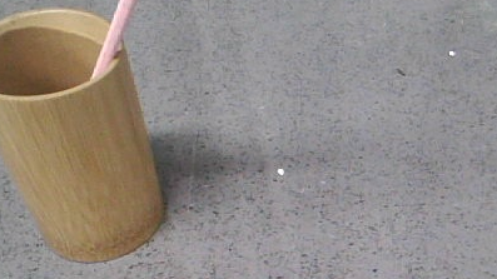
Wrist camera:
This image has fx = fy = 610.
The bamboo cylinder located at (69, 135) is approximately 7.6 centimeters in width.
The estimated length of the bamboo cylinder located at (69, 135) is 14.7 centimeters.
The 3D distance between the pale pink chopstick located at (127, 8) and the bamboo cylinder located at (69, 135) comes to 6.9 centimeters.
